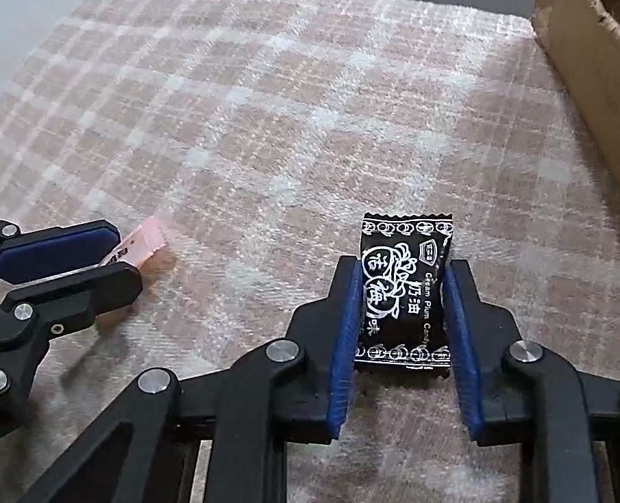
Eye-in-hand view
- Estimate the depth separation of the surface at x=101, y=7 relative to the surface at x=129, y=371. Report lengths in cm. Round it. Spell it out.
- thirteen centimetres
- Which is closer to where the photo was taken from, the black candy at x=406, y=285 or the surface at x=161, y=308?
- the black candy at x=406, y=285
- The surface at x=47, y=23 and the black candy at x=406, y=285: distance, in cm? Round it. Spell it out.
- thirty-eight centimetres
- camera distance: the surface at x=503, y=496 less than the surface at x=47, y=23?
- yes
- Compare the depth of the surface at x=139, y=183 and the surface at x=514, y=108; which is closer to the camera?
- the surface at x=514, y=108
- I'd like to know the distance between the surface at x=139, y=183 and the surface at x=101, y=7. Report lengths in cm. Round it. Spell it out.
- twenty centimetres
